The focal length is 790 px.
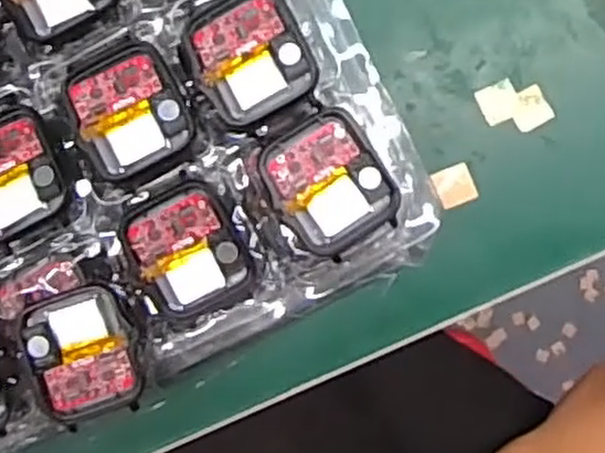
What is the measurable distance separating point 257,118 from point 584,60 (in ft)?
0.480

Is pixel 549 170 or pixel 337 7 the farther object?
pixel 549 170

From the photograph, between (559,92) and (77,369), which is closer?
(77,369)

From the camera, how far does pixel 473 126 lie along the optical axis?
32.6 centimetres

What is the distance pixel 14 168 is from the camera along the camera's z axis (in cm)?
26.5

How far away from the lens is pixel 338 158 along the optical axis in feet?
0.872

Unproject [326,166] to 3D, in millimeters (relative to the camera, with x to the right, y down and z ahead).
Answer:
(8, -20, 266)

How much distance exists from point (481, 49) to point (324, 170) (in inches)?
4.13

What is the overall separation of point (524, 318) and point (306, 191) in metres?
0.825

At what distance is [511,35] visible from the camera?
0.327 metres

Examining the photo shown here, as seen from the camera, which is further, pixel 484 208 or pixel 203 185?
pixel 484 208

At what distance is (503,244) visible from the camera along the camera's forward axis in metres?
0.335

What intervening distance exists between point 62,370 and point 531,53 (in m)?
0.221

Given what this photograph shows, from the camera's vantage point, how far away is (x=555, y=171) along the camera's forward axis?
332mm

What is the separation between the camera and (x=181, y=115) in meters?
0.262

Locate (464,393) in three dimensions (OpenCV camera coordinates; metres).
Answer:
(0.095, 0.098, 0.480)

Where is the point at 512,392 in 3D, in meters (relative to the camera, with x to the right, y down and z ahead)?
(0.127, 0.101, 0.497)

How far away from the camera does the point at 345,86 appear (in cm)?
26.9

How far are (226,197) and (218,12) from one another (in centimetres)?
6.3

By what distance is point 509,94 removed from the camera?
1.070 feet
